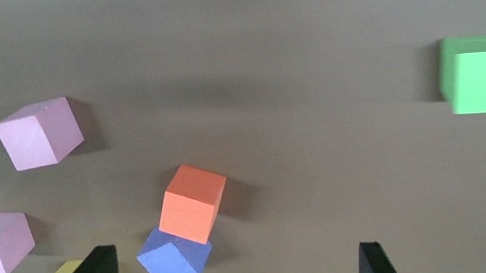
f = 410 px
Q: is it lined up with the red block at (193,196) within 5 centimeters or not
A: No.
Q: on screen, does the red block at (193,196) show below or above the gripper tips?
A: Above.
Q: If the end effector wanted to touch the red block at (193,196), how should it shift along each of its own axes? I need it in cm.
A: 7.2 centimeters left, 8.7 centimeters down, 30.1 centimeters forward.
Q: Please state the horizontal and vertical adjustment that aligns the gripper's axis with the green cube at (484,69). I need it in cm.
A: 21.1 centimeters right, 6.3 centimeters up.
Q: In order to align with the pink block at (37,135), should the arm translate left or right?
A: Left.
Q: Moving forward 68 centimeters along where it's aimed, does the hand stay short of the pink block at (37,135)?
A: No.
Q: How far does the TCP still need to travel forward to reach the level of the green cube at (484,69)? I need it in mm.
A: 215 millimeters.
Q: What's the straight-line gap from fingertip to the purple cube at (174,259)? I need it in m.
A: 0.382 meters.
